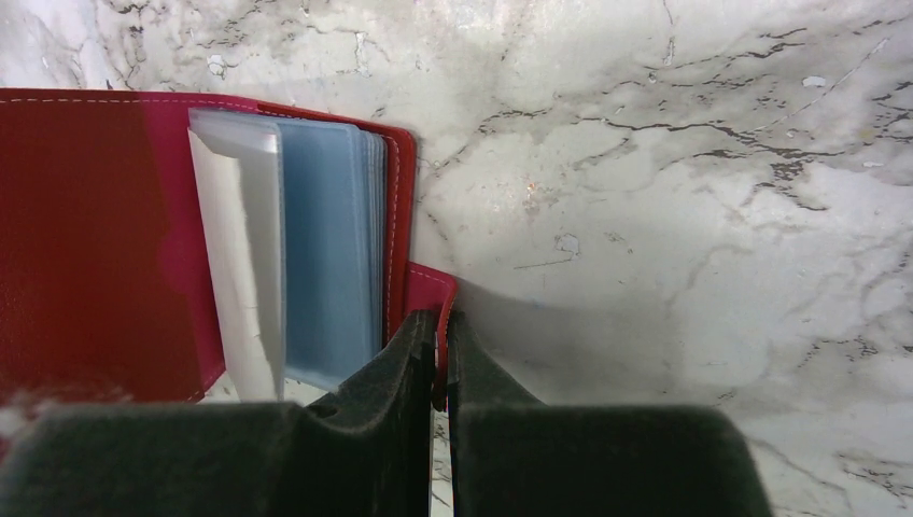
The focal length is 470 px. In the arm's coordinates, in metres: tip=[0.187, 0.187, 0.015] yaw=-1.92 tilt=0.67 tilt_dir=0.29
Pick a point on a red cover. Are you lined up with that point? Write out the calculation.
Red cover: pixel (98, 215)
Going straight down, the gripper lands at: (448, 315)
Error right in the image ~ -0.081 m
Error up in the image ~ 0.038 m
Image right, in the arm's axes = (cos(yaw), sin(yaw)) = (cos(-1.92), sin(-1.92)) = (-0.342, -0.940)
Image up, in the arm's axes = (-sin(yaw), cos(yaw)) = (0.940, -0.342)
Move = error right * image right + error up * image up = -0.081 * (-0.342, -0.940) + 0.038 * (0.940, -0.342) = (0.063, 0.063) m
Goal = tip + move = (0.187, 0.187) + (0.063, 0.063) = (0.250, 0.250) m
Length of the move = sqrt(0.063**2 + 0.063**2) = 0.089 m
Lined up (within 0.02 m)? 0.089 >= 0.02, so no
